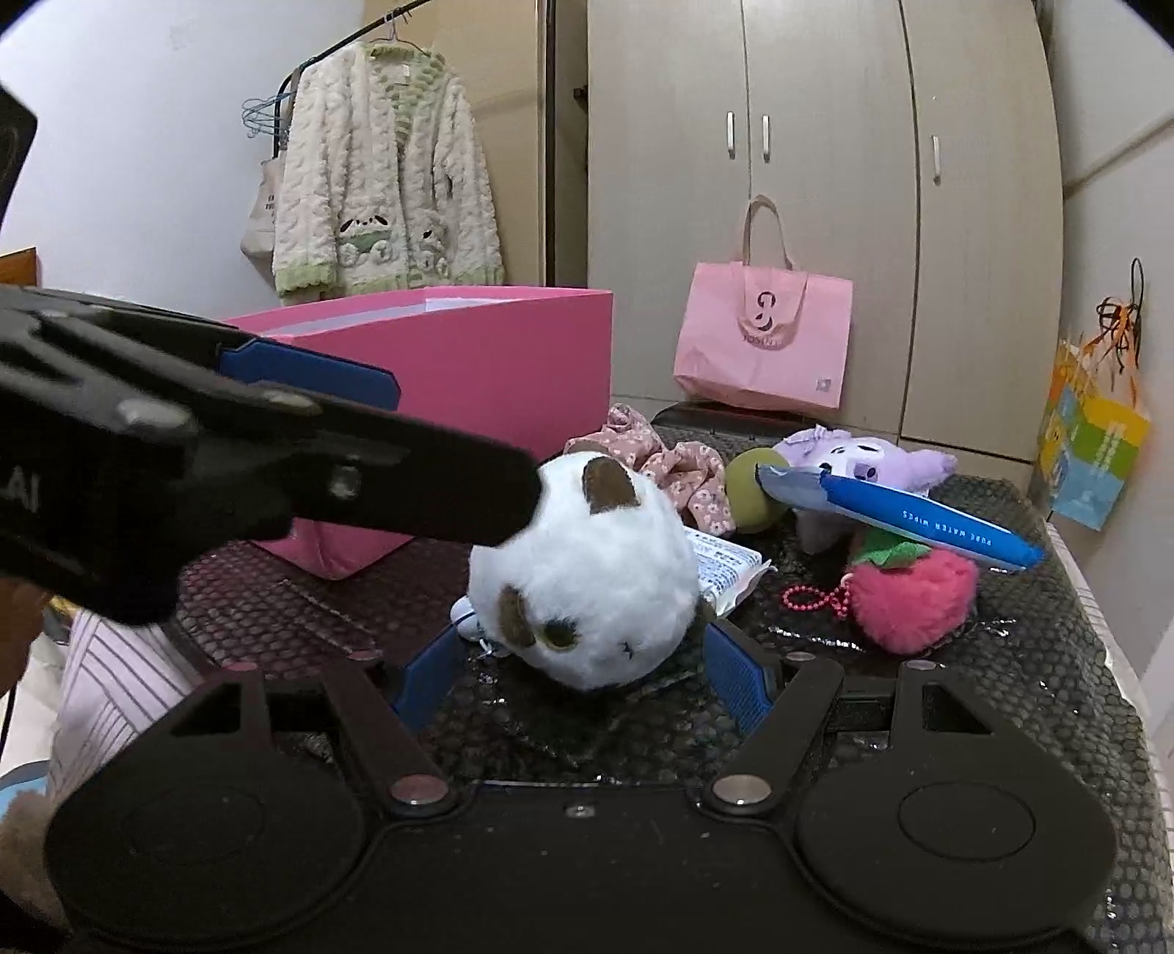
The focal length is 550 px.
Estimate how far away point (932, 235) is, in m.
0.801
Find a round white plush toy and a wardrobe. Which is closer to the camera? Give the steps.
Round white plush toy: pixel (593, 594), depth ≈ 14.1 cm
Wardrobe: pixel (899, 127), depth ≈ 73.4 cm
Comparison: 14.1 < 73.4
Closer: round white plush toy
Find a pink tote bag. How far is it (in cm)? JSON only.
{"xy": [764, 336], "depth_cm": 91.6}
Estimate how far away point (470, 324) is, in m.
0.265
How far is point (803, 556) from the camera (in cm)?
25.3
